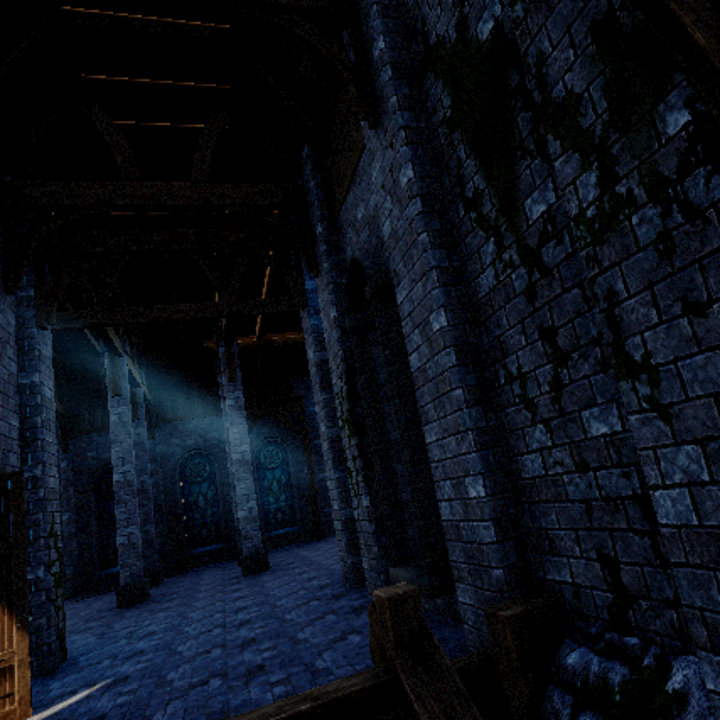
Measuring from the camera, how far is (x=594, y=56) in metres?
2.55

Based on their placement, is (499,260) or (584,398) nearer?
(584,398)

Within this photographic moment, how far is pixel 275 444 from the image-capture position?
976 inches

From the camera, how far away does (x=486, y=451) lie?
4.48 m

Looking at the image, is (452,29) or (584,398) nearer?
(584,398)

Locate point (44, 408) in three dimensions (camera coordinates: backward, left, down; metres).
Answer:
(-9.56, 5.02, 0.78)

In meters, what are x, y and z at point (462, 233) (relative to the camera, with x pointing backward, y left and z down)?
(-4.75, -0.95, -1.14)

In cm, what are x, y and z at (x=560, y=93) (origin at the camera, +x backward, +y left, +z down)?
(-283, -112, -148)

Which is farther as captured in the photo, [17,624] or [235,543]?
[235,543]

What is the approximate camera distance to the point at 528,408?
13.2ft

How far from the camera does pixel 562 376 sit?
3.57m

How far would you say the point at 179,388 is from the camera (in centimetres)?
2404

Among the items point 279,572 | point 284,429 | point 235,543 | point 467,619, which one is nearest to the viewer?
point 467,619

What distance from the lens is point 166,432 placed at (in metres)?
23.6

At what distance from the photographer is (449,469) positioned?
4.93 meters

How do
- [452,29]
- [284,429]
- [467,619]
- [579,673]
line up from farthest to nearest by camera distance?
[284,429] > [467,619] > [452,29] > [579,673]

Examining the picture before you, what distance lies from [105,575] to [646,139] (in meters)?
23.6

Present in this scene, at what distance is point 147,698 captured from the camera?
603 centimetres

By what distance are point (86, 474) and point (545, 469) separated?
73.3 ft

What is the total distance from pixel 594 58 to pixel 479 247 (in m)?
2.01

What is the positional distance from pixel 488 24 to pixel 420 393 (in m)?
3.26

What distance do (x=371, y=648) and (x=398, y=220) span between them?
3.96 metres

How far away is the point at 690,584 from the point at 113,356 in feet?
52.5
